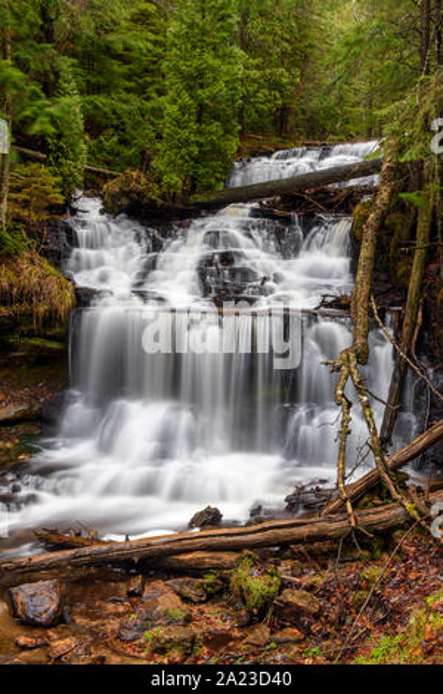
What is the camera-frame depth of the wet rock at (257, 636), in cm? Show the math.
Edge pixels: (246, 635), (270, 635)
True size parallel to the image plane ≈ 20.0 cm
Size in pixels = 270 − 246 = 24 px
Focal length ≈ 460 px
Distance from the camera = focal length × true size ÷ size in pixels = 460 × 20.0 ÷ 24 = 383.3 cm
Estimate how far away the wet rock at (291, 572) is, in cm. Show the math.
Edge pixels: (278, 572), (302, 572)
True size parallel to the image plane ≈ 24.1 cm
Size in pixels = 302 − 278 = 24 px
Distance from the camera = focal length × true size ÷ size in pixels = 460 × 24.1 ÷ 24 = 461.9 cm
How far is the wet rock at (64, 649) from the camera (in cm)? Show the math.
Edge pixels: (47, 654), (78, 641)
True size parallel to the image plane ≈ 26.9 cm
Size in pixels = √((78 − 47)² + (654 − 641)²) = 34 px
Distance from the camera = focal length × true size ÷ size in pixels = 460 × 26.9 ÷ 34 = 363.9 cm
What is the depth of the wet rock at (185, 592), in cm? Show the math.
Edge pixels: (169, 586), (205, 589)
True size parallel to the image plane ≈ 35.5 cm
Size in pixels = √((205 − 169)² + (589 − 586)²) = 36 px
Distance from the camera = focal length × true size ÷ size in pixels = 460 × 35.5 ÷ 36 = 453.6 cm
